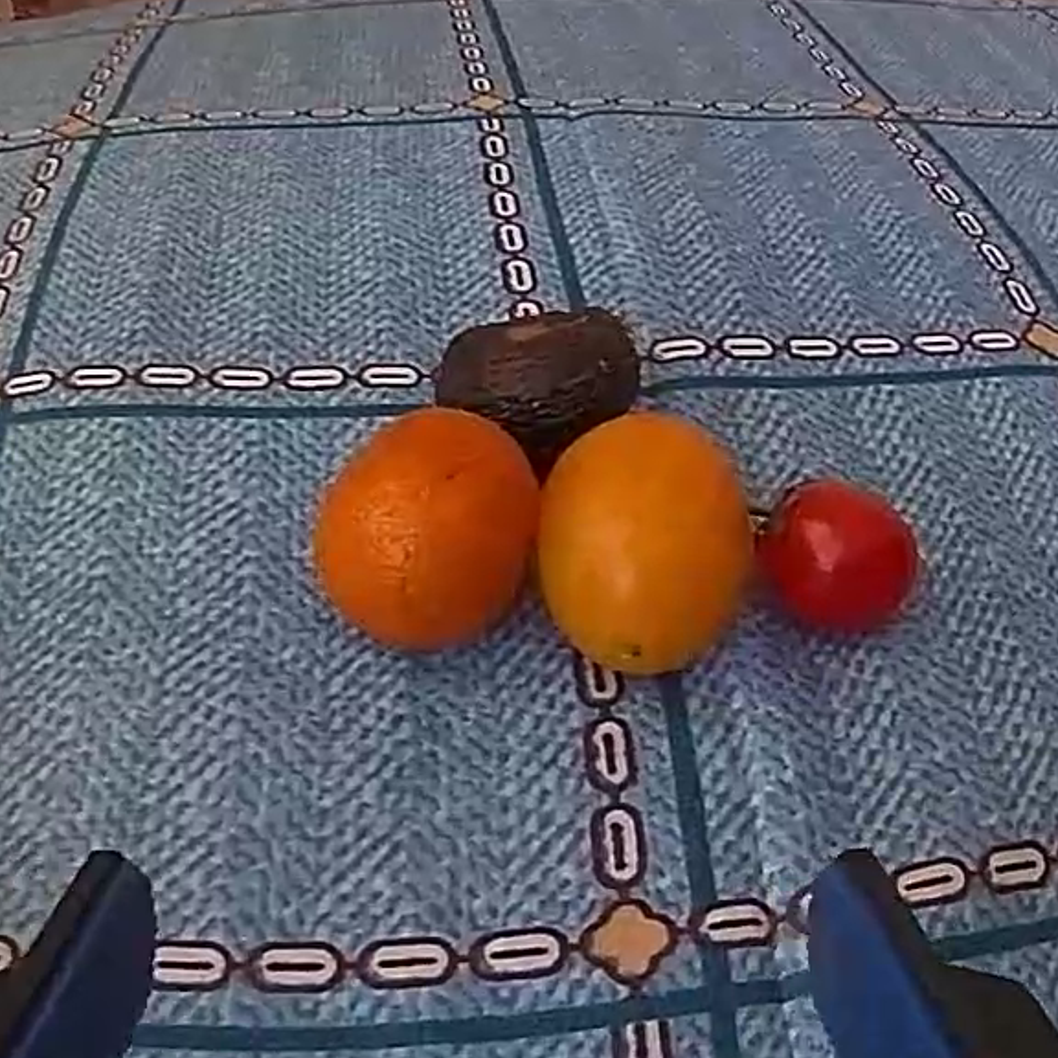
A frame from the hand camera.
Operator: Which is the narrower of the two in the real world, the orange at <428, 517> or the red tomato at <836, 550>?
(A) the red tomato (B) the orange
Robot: A
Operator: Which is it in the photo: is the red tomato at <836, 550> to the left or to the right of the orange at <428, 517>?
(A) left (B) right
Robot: B
